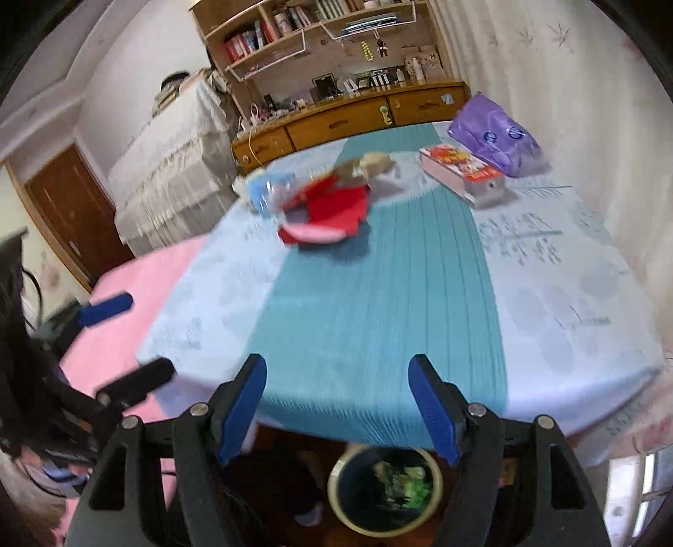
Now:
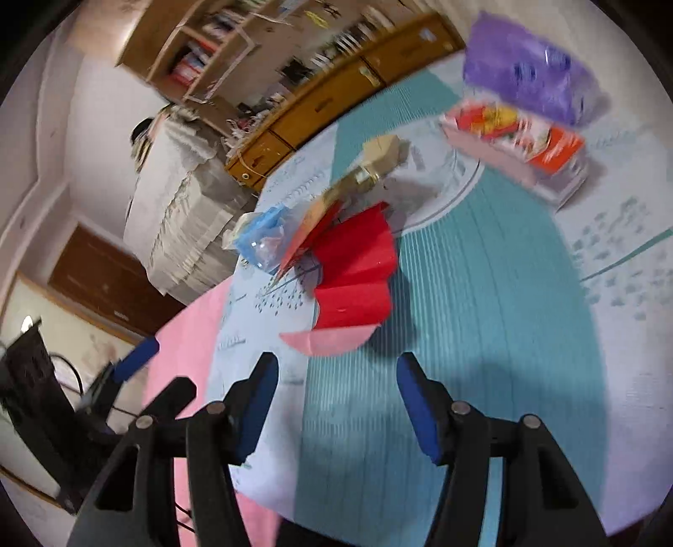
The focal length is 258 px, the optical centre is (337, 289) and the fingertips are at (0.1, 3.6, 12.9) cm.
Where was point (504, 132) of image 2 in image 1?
[456, 162]
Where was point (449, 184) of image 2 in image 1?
[413, 187]
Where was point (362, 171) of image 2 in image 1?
[357, 170]
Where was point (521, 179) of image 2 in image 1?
[458, 190]
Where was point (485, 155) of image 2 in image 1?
[441, 177]
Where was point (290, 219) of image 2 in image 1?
[297, 180]
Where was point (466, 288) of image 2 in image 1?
[406, 235]
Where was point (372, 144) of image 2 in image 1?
[371, 155]
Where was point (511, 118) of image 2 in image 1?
[464, 156]
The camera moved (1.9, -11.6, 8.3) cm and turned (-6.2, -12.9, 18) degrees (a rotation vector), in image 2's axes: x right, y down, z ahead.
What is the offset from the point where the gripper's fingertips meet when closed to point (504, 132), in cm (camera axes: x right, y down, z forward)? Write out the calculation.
Match in image 1: (456, 162)
Lens distortion: too large to triangulate
Estimated depth ≈ 13.5 cm
Right of the camera ≈ 12.4 cm
Down from the camera ≈ -11.7 cm
Offset = (right, down, depth) − fingertips = (12.4, -11.7, 13.5) − (0.1, 3.6, 12.9) = (12.3, -15.3, 0.6) cm
Would closing now pinch that exact spot? no
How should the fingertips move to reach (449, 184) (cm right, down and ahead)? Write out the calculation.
Match in image 1: (413, 187)
Lens distortion: large, but it has little effect on this depth
Without the rotation = (413, 187) rotated by (6.2, 12.9, -18) degrees = (440, 111)
Disparity in y = 111 − 184 = -73 px
Pixels from centre = 111 − 289 = -178 px
Depth = (focal length × move down − pixels from centre × move ahead) / disparity = (258 × (-11.6) − (-178) × 8.3) / (-73) = (-2992.8 − (-1477.4)) / (-73) = -1515.4 / (-73) = 20.8 cm
Right of the camera ≈ 10.3 cm
Down from the camera ≈ -9.7 cm
Offset = (right, down, depth) − fingertips = (10.3, -9.7, 20.8) − (0.1, 3.6, 12.9) = (10.2, -13.3, 7.9) cm
Would closing now pinch that exact spot? no
